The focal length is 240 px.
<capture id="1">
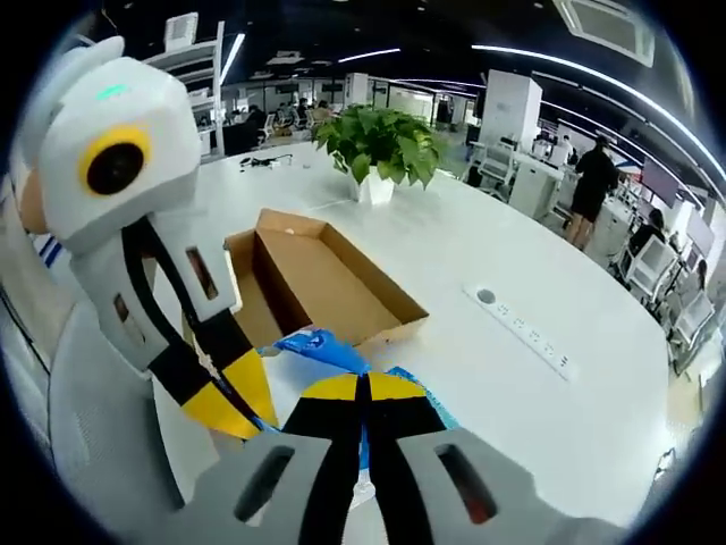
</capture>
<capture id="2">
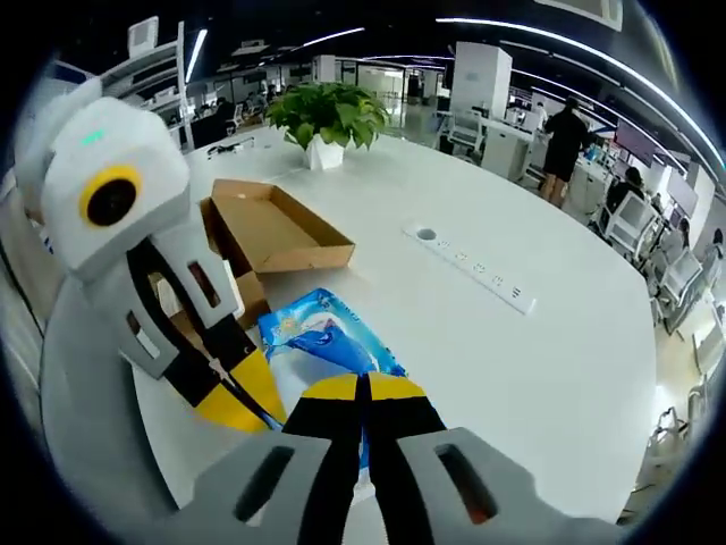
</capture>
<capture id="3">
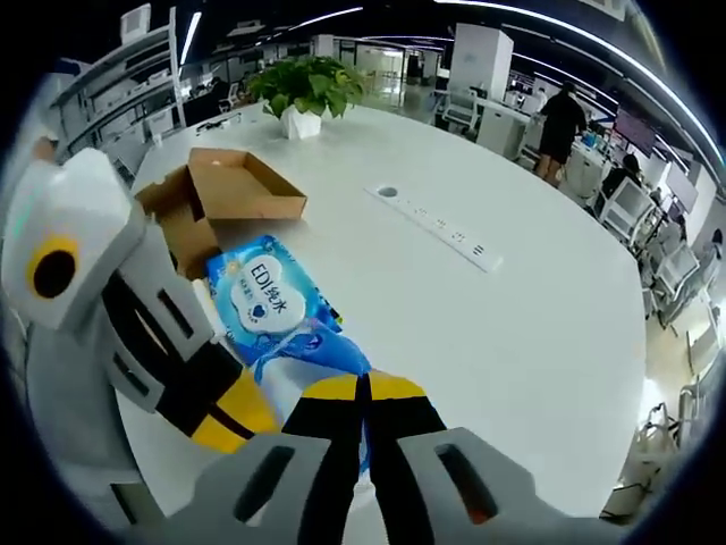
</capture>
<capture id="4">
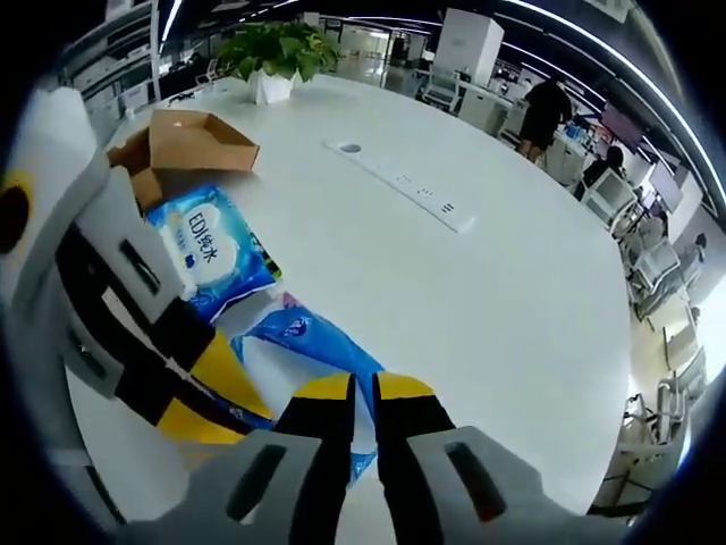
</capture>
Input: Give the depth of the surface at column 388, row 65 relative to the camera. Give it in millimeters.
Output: 3967 mm.
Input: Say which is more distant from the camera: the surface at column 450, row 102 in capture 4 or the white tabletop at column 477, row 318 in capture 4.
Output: The surface at column 450, row 102 in capture 4.
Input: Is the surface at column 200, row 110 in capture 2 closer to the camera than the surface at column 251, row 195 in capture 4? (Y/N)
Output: N.
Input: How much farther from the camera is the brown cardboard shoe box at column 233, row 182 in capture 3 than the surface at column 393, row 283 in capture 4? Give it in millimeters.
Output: 156 mm.
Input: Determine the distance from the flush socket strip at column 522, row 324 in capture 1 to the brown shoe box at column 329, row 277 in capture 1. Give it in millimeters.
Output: 365 mm.
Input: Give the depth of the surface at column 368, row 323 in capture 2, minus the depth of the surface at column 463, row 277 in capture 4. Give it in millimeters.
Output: 61 mm.
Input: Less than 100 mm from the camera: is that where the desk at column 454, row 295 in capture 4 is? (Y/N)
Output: N.
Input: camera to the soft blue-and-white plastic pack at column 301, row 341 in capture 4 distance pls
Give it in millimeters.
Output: 146 mm.
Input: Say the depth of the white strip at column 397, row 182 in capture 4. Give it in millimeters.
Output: 357 mm.
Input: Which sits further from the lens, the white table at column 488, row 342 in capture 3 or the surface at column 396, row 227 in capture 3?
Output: The surface at column 396, row 227 in capture 3.
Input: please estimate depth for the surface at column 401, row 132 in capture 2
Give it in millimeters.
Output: 4500 mm.
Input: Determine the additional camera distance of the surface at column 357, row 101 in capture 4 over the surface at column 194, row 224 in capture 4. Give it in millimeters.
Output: 441 mm.
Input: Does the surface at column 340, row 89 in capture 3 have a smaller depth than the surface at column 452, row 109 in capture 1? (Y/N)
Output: Y.
